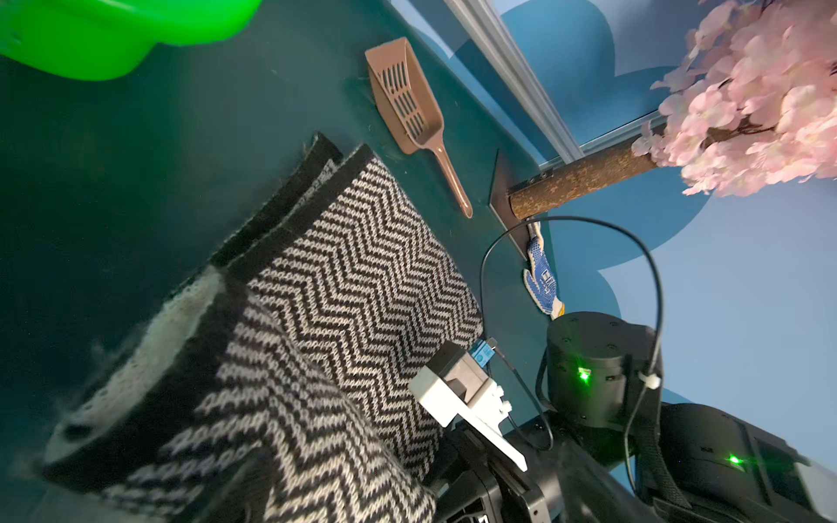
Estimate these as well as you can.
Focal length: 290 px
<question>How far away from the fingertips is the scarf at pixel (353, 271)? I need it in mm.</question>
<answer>147 millimeters</answer>
